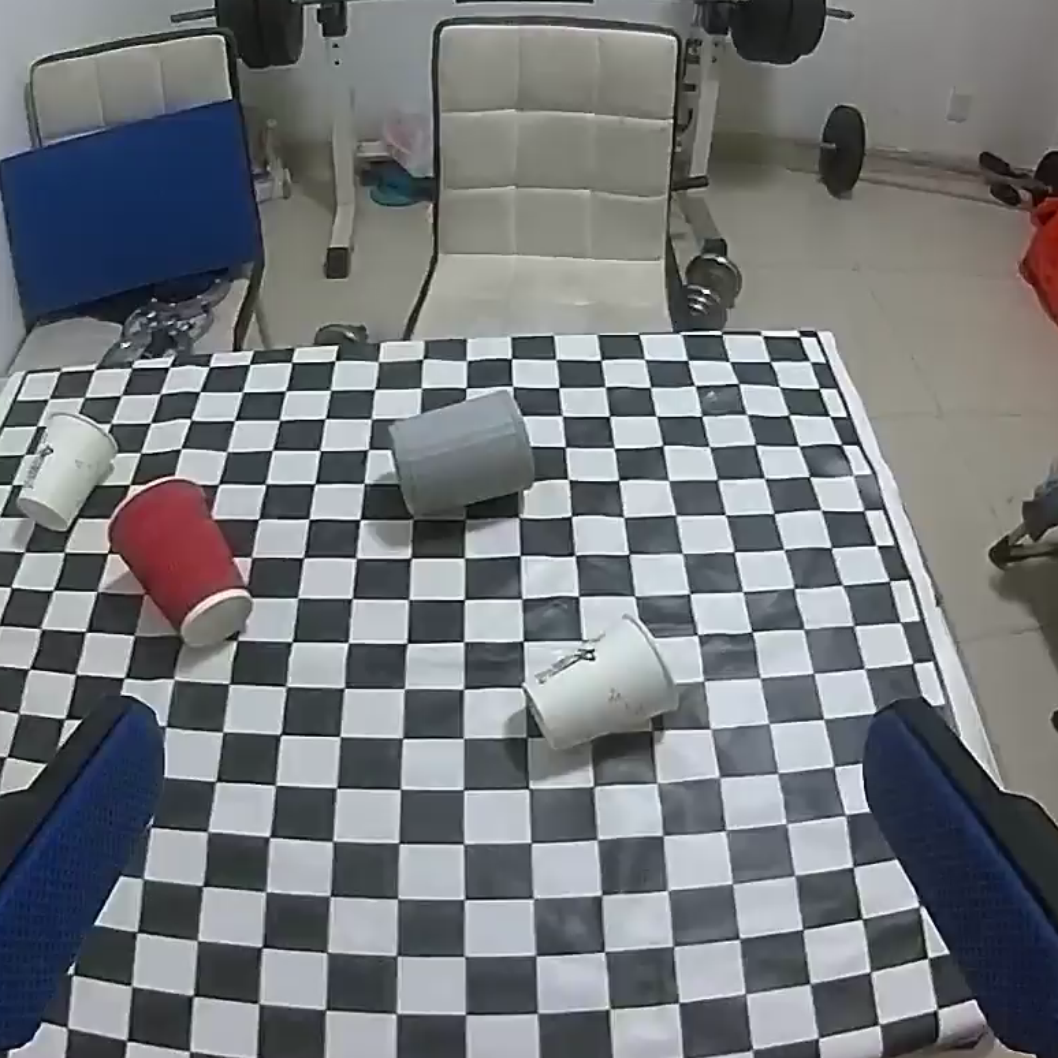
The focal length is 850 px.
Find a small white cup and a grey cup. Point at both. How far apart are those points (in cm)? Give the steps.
Small white cup: at (621, 684), depth ≈ 54.1 cm
Grey cup: at (461, 455), depth ≈ 66.1 cm
Difference in the image plane ≈ 18.8 cm
Depth difference = 66.1 - 54.1 = 12.0 cm
Total distance = √(difference in the image plane² + depth difference²) = √(18.8² + 12.0²) = 22.3 cm
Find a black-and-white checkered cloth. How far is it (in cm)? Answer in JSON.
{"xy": [392, 912], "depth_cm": 48.9}
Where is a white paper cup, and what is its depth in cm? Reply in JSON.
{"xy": [74, 455], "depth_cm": 67.4}
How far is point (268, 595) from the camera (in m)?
0.651
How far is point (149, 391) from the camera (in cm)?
80.7
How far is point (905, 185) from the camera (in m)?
2.628
